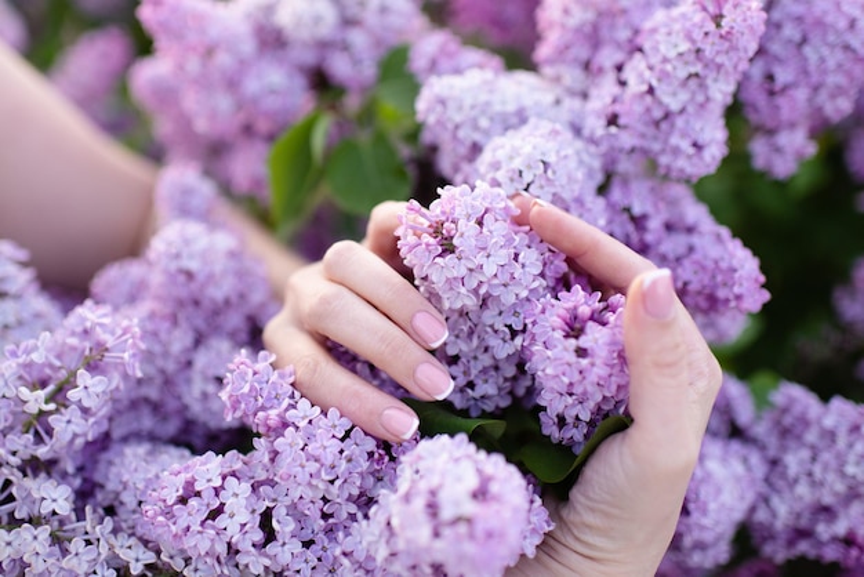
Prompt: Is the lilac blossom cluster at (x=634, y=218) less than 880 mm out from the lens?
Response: Yes.

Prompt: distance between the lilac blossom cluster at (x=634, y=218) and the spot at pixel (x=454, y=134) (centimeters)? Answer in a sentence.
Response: Taking depth into account, the lilac blossom cluster at (x=634, y=218) and the spot at pixel (x=454, y=134) are 7.3 cm apart.

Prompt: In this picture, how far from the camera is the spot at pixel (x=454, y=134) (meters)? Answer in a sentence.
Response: The spot at pixel (x=454, y=134) has a depth from the camera of 0.483 m.

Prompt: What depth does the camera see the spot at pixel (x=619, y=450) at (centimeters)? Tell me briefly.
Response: The spot at pixel (x=619, y=450) sits 39.1 cm from the camera.

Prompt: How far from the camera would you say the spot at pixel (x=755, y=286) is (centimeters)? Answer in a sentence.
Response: Measured from the camera, the spot at pixel (x=755, y=286) is 45.9 cm away.

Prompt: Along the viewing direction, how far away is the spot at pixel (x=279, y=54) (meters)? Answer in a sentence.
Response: Looking through the camera, the spot at pixel (x=279, y=54) is about 0.578 m away.

